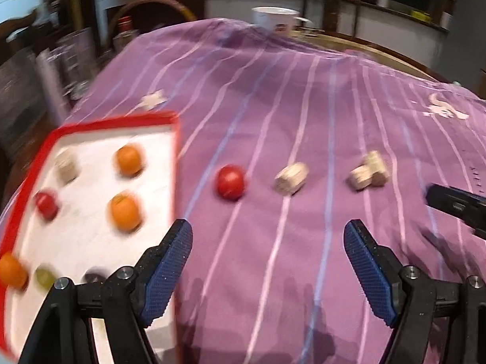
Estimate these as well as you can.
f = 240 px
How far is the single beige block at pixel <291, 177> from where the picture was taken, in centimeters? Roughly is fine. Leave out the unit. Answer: 23
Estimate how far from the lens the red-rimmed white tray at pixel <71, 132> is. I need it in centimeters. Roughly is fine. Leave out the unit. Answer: 26
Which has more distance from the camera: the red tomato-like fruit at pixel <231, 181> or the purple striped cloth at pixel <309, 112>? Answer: purple striped cloth
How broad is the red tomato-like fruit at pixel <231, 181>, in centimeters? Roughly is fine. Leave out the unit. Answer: 3
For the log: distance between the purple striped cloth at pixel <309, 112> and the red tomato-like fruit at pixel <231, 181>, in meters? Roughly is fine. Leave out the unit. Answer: 0.18
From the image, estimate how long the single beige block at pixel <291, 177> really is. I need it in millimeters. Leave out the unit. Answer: 38
